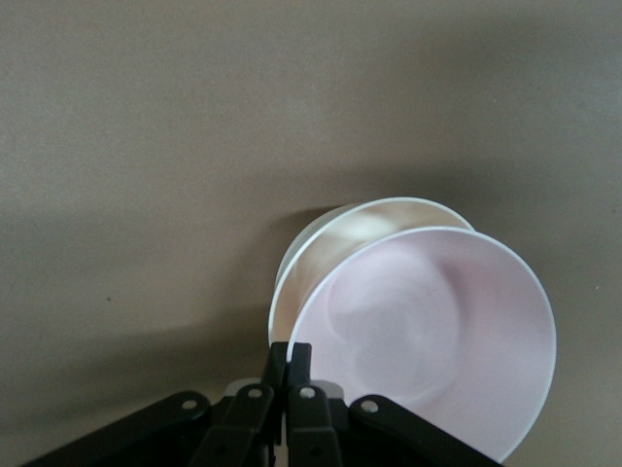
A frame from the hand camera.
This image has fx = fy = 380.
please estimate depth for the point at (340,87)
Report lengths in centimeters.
20.4 centimeters
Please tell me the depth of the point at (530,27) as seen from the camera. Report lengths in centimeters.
22.6 centimeters
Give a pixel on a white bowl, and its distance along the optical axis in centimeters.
(335,233), 18.9 centimeters
